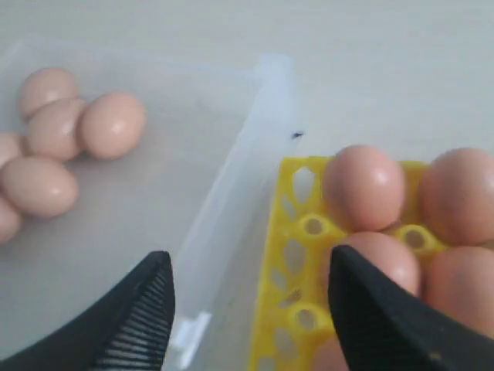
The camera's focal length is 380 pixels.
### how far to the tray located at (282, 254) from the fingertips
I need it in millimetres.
84 mm

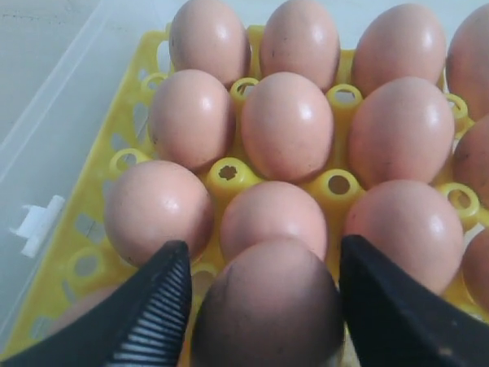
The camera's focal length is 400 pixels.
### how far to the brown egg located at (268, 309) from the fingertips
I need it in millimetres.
25 mm

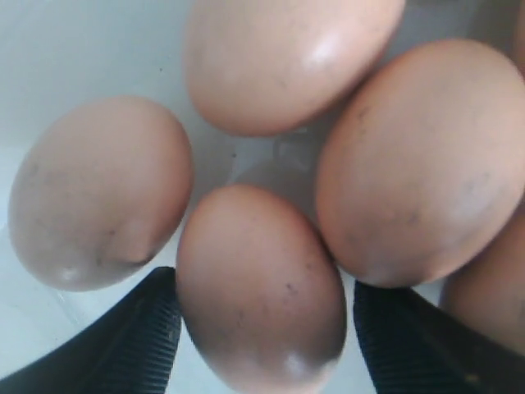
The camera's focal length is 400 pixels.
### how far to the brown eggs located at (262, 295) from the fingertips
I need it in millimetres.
33 mm

